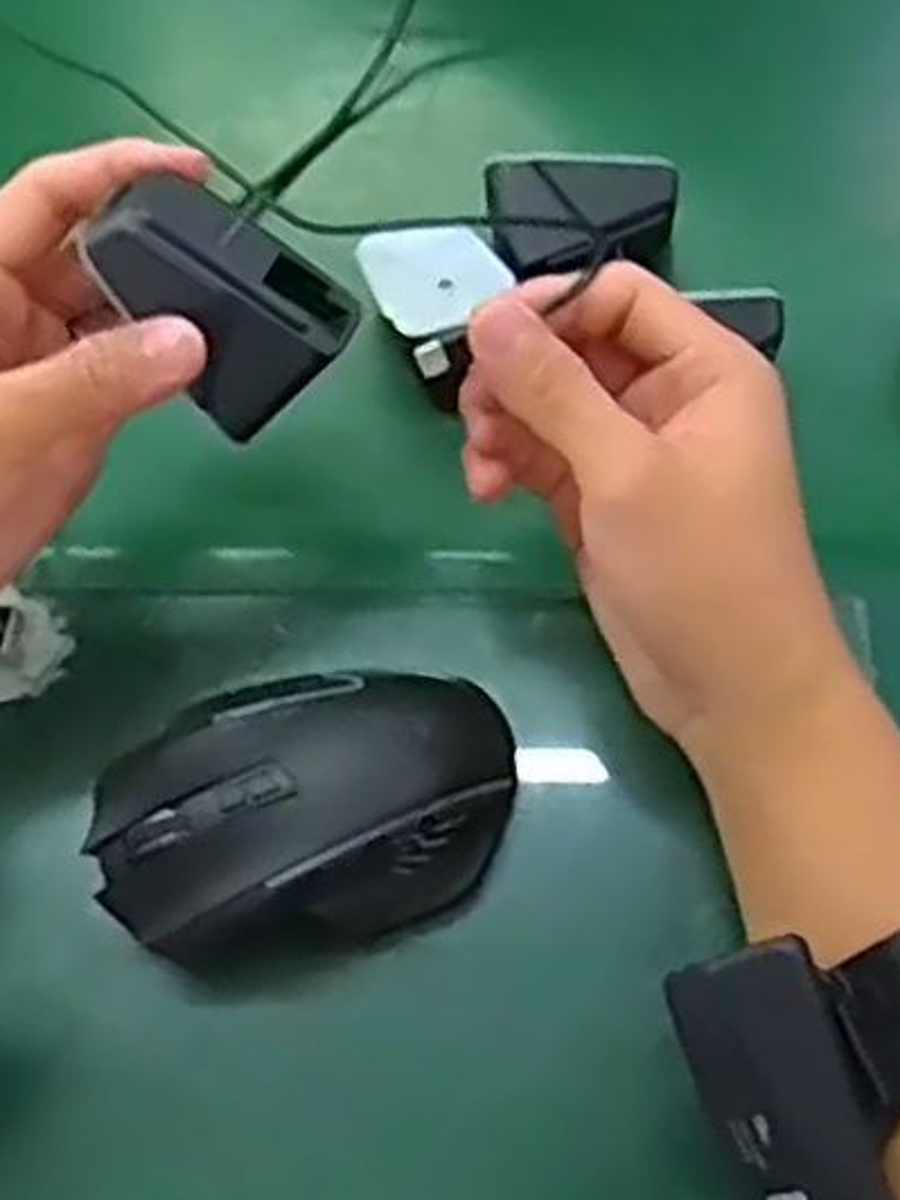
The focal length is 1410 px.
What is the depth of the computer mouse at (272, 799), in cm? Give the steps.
Edge pixels: (82, 846), (518, 785)
Physical size: about 12.4 cm
Size in pixels = sqrt((518 - 82)^2 + (846 - 785)^2) = 440 px
Depth = focal length * physical size / size in pixels = 1410 * 12.4 / 440 = 39.7 cm
